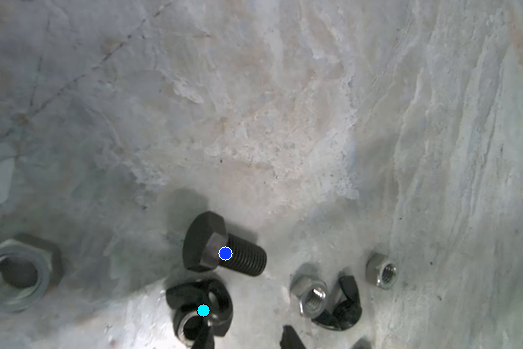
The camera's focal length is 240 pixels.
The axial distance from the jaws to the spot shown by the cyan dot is 0.7 inches.
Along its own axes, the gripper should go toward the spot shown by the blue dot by 0.4 inches to the left and 0.6 inches up.
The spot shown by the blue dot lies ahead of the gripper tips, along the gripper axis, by 1.1 inches.
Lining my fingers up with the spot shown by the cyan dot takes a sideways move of 0.8 inches to the left.
